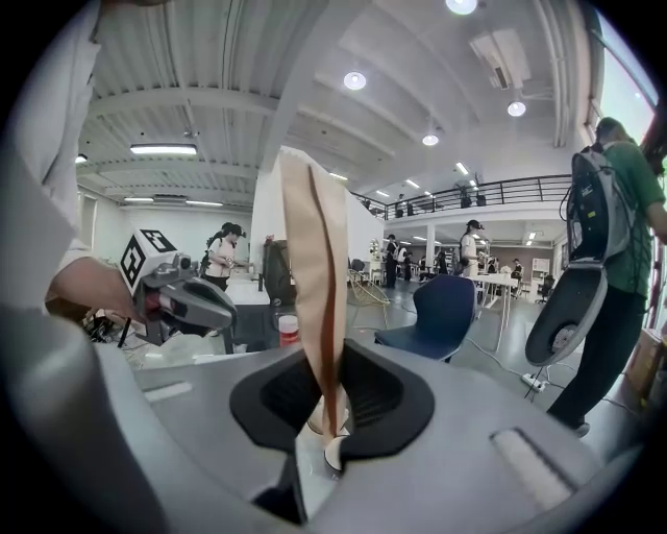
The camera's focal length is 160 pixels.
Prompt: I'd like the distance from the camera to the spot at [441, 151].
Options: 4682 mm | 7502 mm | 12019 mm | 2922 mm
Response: 4682 mm

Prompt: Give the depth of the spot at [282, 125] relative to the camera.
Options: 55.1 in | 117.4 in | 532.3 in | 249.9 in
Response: 55.1 in

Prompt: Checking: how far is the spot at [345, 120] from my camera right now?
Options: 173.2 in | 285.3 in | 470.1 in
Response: 173.2 in

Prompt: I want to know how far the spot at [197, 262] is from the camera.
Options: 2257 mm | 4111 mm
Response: 4111 mm

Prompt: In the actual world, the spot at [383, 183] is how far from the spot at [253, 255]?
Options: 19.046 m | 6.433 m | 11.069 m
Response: 6.433 m

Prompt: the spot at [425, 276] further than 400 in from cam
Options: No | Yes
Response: No

